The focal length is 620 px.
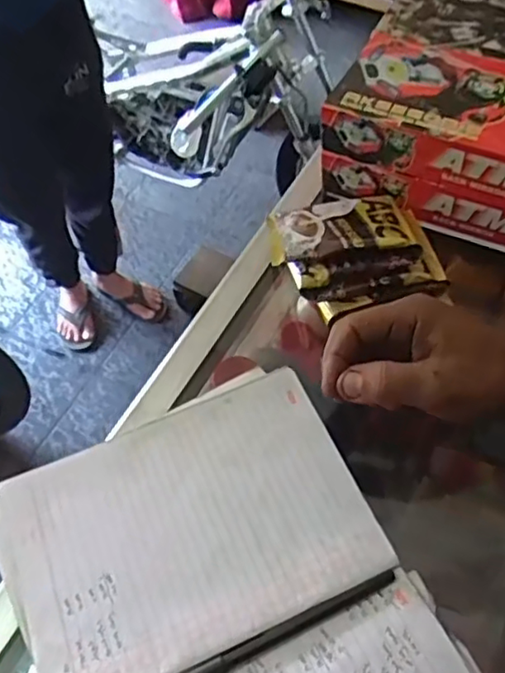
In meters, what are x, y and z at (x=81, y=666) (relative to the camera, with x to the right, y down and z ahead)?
(-0.094, 0.183, 0.337)

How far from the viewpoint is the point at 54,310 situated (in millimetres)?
1812

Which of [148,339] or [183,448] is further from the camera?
[148,339]

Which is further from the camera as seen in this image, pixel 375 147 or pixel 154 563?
pixel 375 147

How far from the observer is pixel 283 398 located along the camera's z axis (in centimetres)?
43.1

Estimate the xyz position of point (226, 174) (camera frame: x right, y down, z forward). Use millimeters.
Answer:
(-78, -505, 2012)

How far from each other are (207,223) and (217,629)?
1737mm

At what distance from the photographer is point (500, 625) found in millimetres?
707

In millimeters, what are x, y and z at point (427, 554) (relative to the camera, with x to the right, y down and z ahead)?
(243, 304, 816)

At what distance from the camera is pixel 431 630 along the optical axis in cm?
32.0

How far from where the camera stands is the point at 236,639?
1.103 feet

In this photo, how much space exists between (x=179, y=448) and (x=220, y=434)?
2.9 cm

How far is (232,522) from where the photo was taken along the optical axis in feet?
1.256

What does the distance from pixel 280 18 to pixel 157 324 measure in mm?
812

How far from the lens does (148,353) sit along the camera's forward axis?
5.648ft

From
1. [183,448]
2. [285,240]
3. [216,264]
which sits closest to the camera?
[183,448]

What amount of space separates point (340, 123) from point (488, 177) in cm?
12.1

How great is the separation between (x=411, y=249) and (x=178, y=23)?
8.394 ft

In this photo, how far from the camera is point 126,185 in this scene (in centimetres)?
207.7

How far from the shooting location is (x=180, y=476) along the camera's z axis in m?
0.407

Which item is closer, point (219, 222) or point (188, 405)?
point (188, 405)

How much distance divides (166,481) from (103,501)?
0.135 feet

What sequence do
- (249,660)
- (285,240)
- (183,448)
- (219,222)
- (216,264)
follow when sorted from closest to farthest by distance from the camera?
(249,660)
(183,448)
(285,240)
(216,264)
(219,222)
